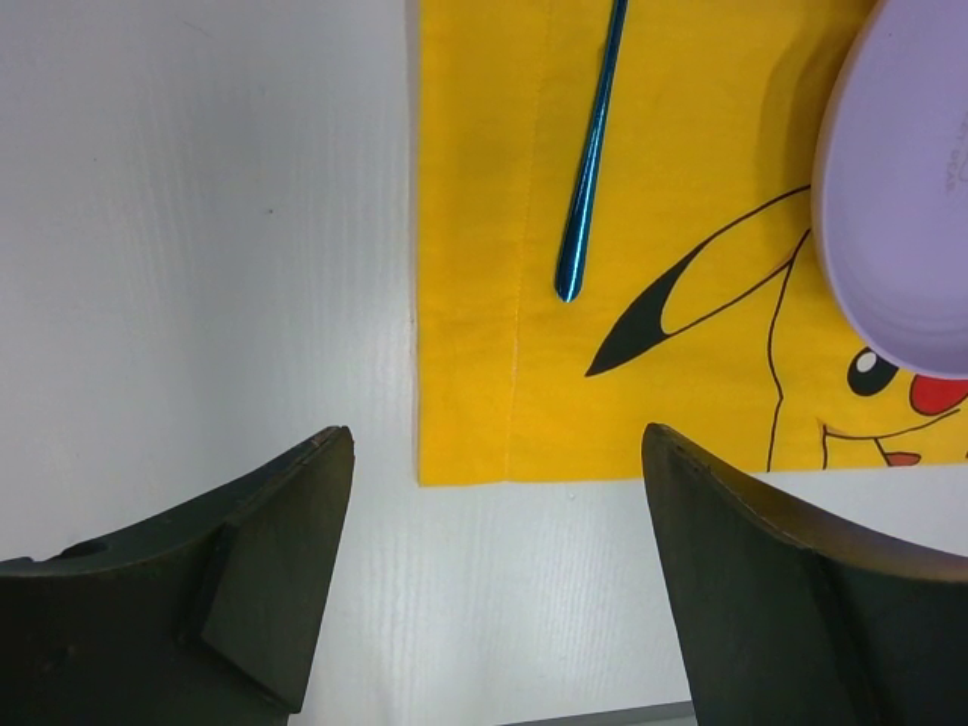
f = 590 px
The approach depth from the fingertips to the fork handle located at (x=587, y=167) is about 0.119 m.
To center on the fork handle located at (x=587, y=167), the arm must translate right.
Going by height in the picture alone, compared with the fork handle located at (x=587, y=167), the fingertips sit lower.
